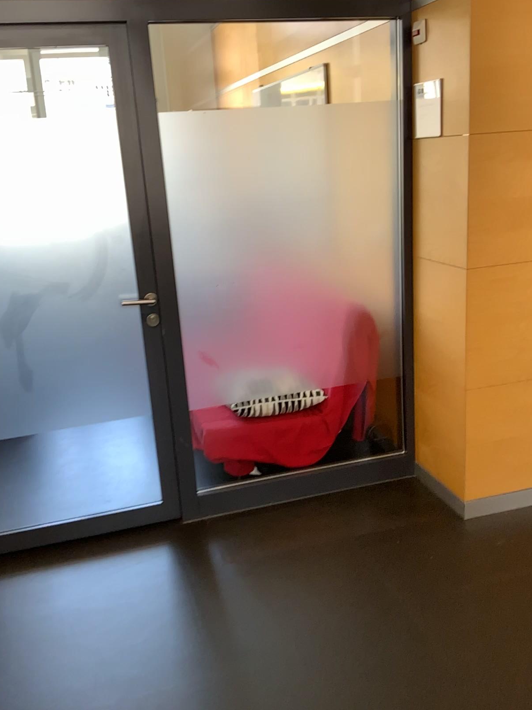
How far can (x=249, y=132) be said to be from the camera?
9.33 ft

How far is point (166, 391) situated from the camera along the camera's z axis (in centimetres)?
301

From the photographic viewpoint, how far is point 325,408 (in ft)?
10.9

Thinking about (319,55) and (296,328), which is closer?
(296,328)

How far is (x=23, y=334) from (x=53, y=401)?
30 centimetres

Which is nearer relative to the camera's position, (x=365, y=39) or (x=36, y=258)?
(x=36, y=258)

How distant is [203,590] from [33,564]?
76 centimetres

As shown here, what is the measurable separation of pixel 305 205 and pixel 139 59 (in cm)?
87

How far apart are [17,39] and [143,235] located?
83cm

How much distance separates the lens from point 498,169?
2.66 m

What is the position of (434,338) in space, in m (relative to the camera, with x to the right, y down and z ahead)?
(0.74, -0.07, 3.05)

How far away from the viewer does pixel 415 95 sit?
283 cm

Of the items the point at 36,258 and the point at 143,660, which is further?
the point at 36,258

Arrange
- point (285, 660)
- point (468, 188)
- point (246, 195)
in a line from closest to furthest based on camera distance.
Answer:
point (285, 660)
point (468, 188)
point (246, 195)

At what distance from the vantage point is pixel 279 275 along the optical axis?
3039mm

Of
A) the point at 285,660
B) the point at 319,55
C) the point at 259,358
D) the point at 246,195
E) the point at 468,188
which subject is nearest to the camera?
the point at 285,660

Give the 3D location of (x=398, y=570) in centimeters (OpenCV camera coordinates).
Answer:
(50, 82, 268)

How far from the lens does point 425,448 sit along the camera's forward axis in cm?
328

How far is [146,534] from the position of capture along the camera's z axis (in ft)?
10.0

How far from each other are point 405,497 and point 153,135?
193cm

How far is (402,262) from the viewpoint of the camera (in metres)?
3.20

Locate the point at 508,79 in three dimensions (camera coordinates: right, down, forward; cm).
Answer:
(90, -102, 257)

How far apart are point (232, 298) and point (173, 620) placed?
129cm
